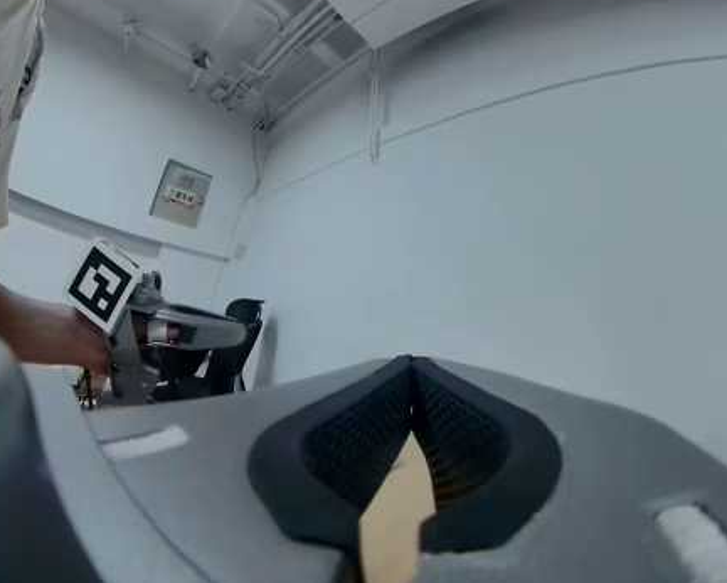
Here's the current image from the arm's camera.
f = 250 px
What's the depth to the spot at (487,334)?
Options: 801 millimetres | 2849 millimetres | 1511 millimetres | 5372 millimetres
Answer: 801 millimetres
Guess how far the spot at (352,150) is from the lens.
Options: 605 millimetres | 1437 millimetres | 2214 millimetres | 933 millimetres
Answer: 1437 millimetres
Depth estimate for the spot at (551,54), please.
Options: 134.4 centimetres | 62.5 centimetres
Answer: 62.5 centimetres
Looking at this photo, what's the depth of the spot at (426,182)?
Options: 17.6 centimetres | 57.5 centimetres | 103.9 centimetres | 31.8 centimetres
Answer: 103.9 centimetres
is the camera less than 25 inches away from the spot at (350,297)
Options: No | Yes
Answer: No
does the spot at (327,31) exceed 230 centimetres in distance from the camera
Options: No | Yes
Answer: No
